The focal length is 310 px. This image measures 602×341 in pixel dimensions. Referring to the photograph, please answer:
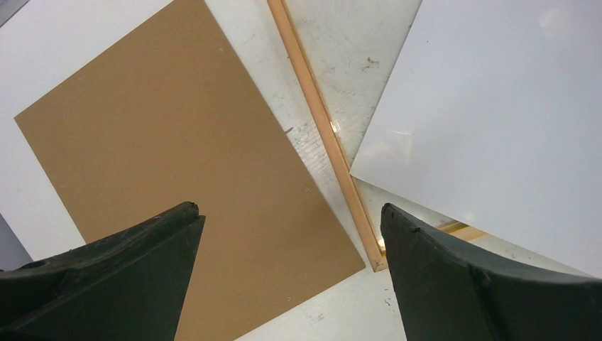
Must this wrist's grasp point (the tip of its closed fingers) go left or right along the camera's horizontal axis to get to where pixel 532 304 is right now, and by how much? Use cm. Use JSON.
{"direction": "right", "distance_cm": 4.4}

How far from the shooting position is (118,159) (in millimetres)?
400

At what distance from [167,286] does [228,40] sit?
1.110ft

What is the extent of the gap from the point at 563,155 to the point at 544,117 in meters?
0.048

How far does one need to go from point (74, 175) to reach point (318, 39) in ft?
1.197

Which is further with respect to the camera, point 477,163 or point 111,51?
point 111,51

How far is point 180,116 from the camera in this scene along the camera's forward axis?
1.271 feet

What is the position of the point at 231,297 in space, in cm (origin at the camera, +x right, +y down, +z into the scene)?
(-8.7, 15.6, 38.8)

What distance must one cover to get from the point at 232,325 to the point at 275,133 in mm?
250

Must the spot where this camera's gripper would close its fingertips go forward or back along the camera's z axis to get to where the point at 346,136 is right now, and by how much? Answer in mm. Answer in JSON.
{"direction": "forward", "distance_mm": 217}

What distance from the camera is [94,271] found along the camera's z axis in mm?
73

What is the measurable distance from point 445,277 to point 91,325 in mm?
90

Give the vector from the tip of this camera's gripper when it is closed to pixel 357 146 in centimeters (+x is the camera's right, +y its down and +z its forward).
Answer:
(7.4, -5.0, 21.6)

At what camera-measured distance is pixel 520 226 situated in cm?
34.7

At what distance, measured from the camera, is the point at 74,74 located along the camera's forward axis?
0.402 meters

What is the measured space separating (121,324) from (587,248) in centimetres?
45.2

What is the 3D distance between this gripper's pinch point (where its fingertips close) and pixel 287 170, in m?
0.226

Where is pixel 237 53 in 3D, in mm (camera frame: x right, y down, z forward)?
(-76, -149, 378)

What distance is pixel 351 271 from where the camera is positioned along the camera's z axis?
1.210 ft

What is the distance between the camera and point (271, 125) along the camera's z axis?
375 millimetres

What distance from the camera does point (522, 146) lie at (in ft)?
1.127

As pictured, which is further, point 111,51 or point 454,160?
point 111,51

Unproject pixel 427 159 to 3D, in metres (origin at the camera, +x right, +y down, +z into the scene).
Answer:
(0.148, -0.017, 0.356)

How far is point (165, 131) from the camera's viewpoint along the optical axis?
0.391 m
